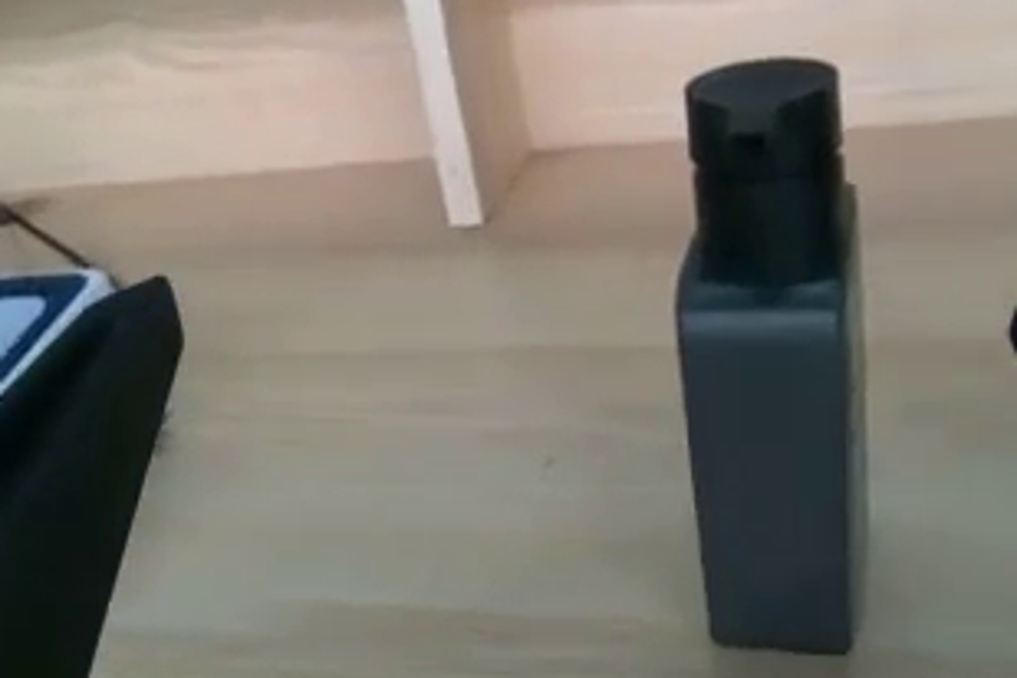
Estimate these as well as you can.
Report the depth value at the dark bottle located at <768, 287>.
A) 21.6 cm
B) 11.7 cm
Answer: A
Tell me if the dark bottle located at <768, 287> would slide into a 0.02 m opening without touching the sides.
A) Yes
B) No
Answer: B
